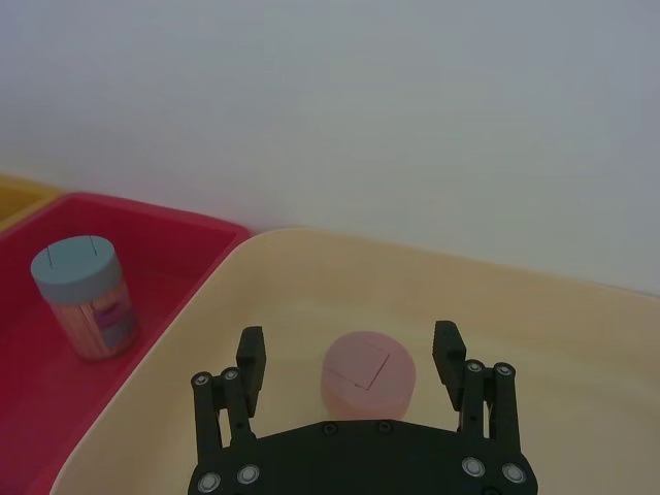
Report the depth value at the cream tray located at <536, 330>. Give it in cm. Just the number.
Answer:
28.8
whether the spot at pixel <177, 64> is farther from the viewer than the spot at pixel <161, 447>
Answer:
yes
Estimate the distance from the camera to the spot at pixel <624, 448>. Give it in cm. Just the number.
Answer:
24.7
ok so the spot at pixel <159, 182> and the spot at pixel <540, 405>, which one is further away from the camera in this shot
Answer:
spot at pixel <159, 182>
